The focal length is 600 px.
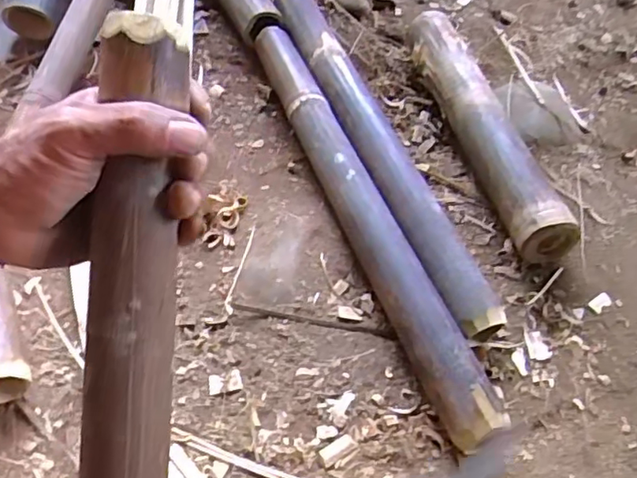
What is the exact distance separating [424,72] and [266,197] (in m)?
0.284

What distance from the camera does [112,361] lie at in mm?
285

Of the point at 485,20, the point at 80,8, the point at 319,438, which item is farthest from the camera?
the point at 485,20

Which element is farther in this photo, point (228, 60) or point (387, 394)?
point (228, 60)

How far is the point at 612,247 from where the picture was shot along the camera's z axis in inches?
25.46

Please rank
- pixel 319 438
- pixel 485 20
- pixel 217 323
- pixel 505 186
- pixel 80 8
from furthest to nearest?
pixel 485 20 > pixel 80 8 > pixel 505 186 > pixel 217 323 > pixel 319 438

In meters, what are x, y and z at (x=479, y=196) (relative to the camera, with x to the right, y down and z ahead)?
(0.183, -0.049, 0.678)

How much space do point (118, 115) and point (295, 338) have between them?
32.0cm

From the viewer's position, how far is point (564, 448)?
0.507 metres

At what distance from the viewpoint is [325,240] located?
0.615 metres

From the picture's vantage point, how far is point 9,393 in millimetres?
482

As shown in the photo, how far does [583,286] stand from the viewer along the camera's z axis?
0.608 m

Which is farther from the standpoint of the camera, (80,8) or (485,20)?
(485,20)

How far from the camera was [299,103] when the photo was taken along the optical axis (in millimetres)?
687

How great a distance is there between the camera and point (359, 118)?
67.5 cm

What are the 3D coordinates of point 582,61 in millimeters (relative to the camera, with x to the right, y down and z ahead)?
(396, -266, 896)

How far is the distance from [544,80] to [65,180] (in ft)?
2.461

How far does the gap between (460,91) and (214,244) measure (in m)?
0.352

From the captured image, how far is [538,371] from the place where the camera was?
552mm

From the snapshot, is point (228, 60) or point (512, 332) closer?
point (512, 332)

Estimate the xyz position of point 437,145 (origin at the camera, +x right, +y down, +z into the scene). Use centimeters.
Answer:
(14.8, -11.6, 74.0)

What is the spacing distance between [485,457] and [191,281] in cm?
30.9

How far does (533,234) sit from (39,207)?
1.517 ft
